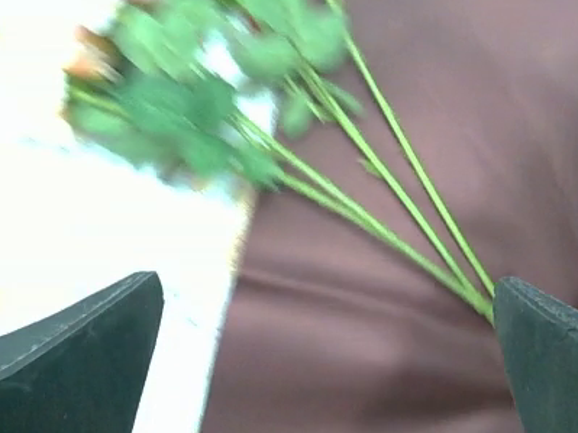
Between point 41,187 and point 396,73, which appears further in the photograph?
point 41,187

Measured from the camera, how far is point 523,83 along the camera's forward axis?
0.388 m

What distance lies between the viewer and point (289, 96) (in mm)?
400

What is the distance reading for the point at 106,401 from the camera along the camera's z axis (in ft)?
0.388

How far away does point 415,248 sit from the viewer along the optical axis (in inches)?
15.10

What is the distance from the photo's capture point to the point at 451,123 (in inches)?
15.39

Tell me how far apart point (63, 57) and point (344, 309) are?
245mm

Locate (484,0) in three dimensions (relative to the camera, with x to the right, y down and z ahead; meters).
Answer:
(0.142, -0.156, 0.400)

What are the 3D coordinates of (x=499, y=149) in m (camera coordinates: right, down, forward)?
(0.146, -0.046, 0.384)

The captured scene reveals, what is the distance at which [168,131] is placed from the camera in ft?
1.164

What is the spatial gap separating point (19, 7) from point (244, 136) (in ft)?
0.754

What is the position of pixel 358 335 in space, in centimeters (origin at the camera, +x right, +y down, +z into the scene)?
(4.8, 8.1, 38.4)

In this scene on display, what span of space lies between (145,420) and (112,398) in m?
0.304

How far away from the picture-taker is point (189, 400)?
1.304 feet

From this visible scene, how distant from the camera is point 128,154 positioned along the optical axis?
1.302 feet

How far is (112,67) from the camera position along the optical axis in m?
0.397

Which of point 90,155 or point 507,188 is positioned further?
point 90,155

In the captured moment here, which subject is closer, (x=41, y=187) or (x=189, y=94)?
(x=189, y=94)

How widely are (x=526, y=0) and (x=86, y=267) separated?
0.372 meters

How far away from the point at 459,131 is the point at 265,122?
138 millimetres

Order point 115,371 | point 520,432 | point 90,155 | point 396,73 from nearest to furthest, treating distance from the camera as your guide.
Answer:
point 115,371, point 520,432, point 396,73, point 90,155

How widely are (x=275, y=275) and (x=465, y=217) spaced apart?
0.449 feet

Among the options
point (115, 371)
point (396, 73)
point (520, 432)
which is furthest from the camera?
point (396, 73)
